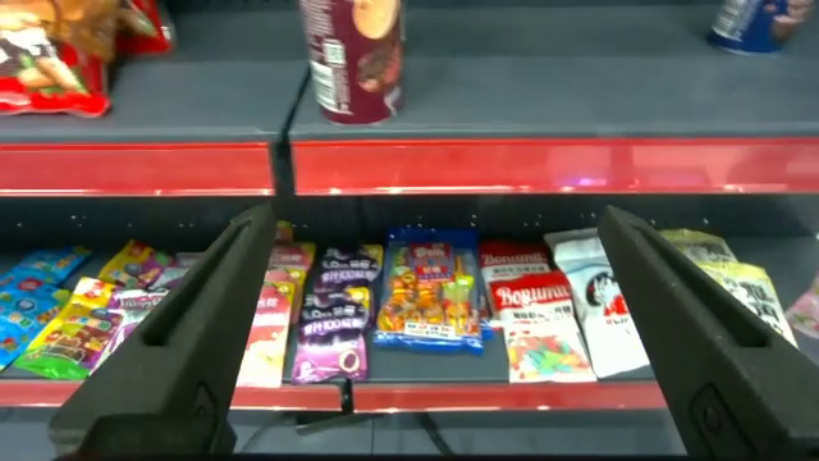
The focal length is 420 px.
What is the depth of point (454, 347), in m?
0.62
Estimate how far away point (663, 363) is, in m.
0.10
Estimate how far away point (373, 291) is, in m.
0.70
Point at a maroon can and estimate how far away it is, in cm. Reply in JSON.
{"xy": [351, 26], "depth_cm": 26.7}
